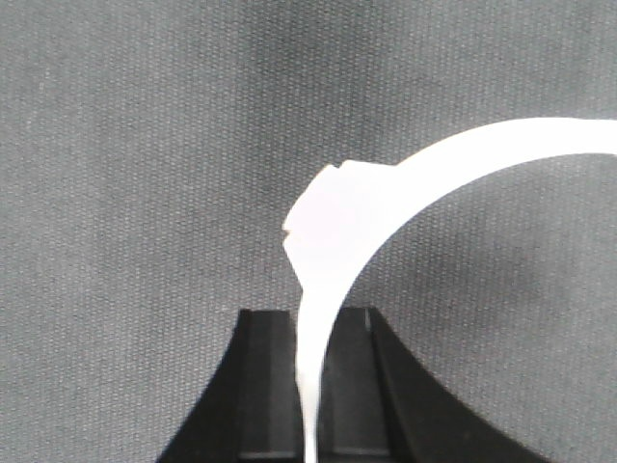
The image puts the PVC pipe at column 323, row 213 at a depth of 125 mm.
The image puts the point at column 384, row 172 at a depth of 121 mm.
The image puts the point at column 281, row 104 at a depth of 180 mm.
